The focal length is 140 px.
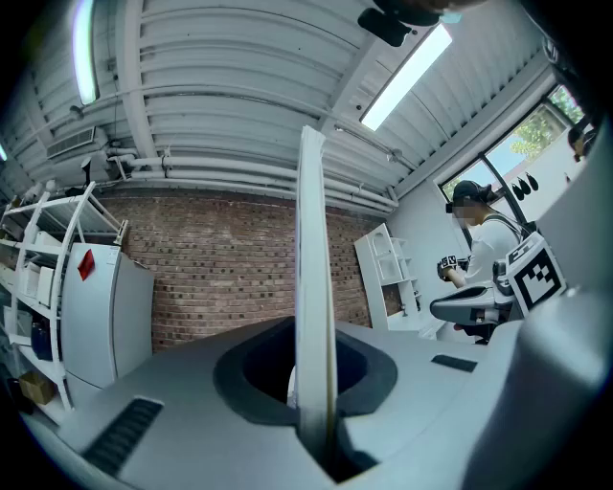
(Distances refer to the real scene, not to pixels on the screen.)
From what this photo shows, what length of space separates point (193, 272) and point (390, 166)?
2.847 m

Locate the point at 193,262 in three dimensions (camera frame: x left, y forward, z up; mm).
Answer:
(1035, 1145, -159)

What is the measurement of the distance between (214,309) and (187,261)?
1.670ft

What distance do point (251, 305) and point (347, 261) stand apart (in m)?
1.255

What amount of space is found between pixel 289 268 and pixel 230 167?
1192 millimetres

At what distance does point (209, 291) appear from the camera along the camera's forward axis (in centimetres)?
111.7

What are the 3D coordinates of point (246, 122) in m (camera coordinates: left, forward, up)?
(0.602, 1.150, 1.266)

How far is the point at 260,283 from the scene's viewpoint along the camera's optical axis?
1326mm

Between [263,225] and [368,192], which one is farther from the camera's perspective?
[368,192]

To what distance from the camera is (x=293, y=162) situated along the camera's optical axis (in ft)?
5.661

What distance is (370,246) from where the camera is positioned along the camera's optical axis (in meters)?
1.665

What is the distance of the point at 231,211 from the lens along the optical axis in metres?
1.485

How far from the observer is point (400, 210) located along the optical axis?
2.292 m

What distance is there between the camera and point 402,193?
2188 millimetres

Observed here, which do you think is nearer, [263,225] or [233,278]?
[233,278]

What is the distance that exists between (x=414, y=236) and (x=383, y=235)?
111.0 centimetres

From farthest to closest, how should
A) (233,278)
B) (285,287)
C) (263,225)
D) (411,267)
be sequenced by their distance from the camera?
(411,267) → (263,225) → (285,287) → (233,278)

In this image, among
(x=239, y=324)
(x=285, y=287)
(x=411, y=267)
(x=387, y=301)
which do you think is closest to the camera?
(x=239, y=324)

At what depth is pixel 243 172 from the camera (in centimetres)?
140.6

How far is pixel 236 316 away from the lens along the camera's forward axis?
3.706 ft

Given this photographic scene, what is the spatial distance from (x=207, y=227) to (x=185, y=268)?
1.522ft

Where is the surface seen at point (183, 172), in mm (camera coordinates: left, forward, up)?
(1251, 1127, 749)

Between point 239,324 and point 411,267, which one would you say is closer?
point 239,324
